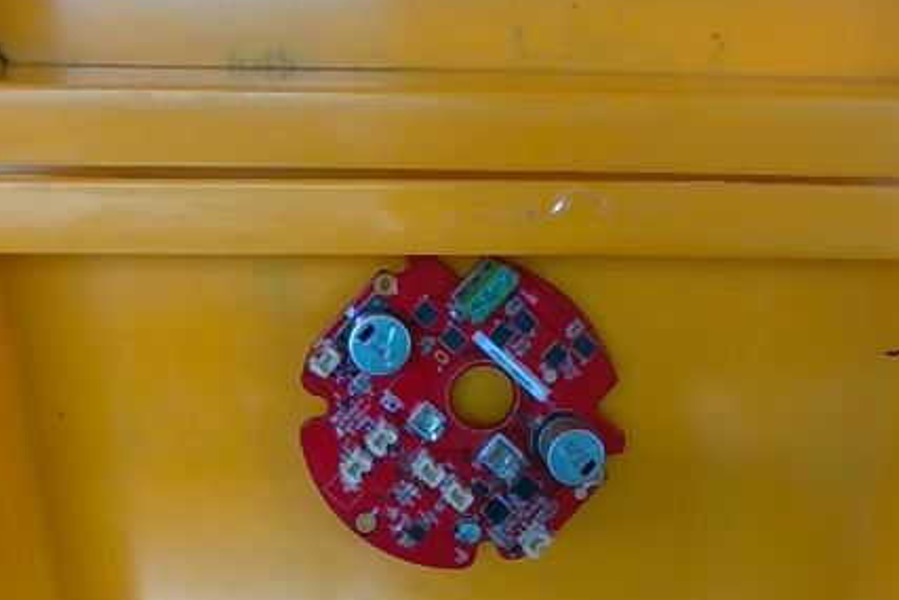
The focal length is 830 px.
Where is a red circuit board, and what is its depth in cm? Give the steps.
Position in the image: (367, 460)
Opposite edges: (352, 529), (564, 298)
Size in pixels = √((564 − 352)² + (529 − 298)²) = 314 px
Physical size ≈ 9.0 cm
Distance from the camera = focal length × physical size ÷ size in pixels = 830 × 9.0 ÷ 314 = 23.8 cm
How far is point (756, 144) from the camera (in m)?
0.161
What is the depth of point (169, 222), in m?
0.166
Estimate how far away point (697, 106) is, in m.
0.159
